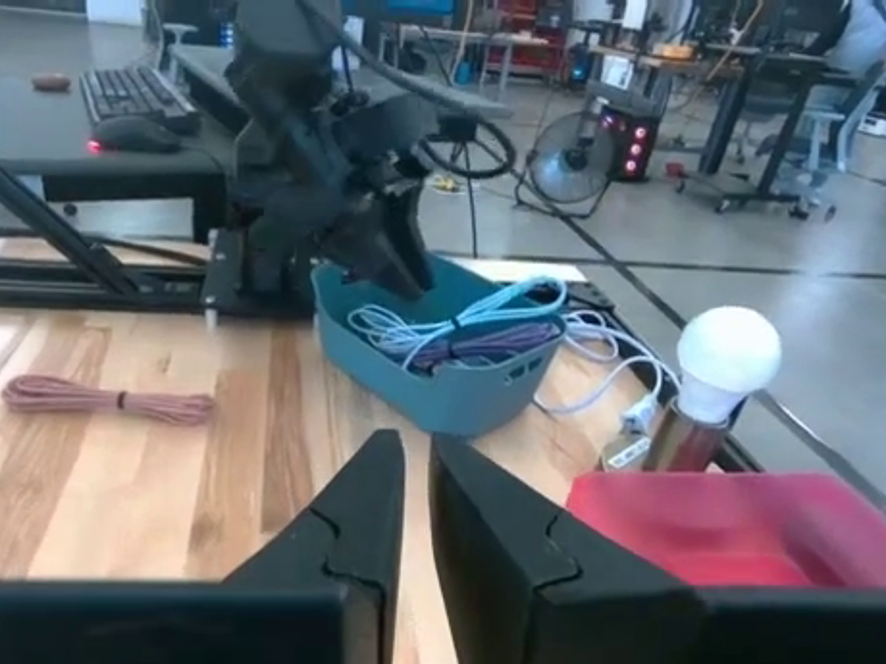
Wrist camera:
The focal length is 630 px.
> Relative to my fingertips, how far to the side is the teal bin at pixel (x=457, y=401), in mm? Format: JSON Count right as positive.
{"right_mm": 63}
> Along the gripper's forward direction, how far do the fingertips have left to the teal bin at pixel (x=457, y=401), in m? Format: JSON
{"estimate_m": 0.331}
